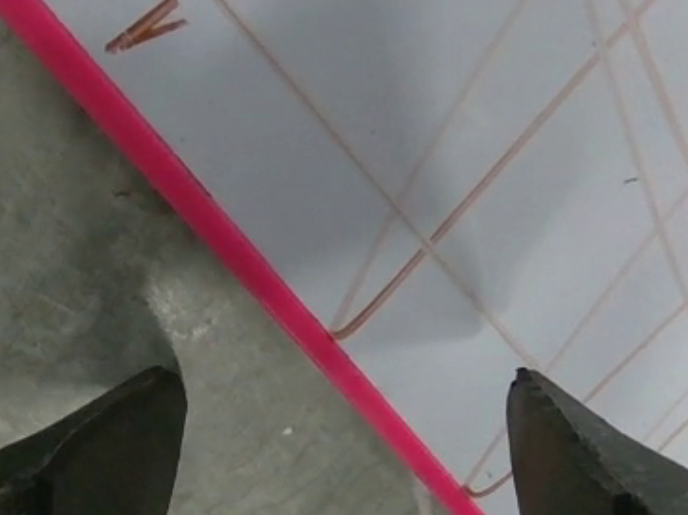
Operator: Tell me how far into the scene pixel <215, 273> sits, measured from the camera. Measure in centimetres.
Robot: 14.4 cm.
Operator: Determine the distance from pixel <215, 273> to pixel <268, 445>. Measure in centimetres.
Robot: 4.3 cm.
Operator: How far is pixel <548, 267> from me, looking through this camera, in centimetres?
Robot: 16.2 cm.
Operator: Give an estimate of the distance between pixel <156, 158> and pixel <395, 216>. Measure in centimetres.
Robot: 4.3 cm.
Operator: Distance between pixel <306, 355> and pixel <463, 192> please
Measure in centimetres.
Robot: 4.3 cm.
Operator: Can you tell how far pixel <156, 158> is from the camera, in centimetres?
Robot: 13.0 cm.
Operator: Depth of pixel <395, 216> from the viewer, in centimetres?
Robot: 14.7 cm.
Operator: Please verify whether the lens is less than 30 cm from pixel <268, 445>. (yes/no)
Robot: Yes.
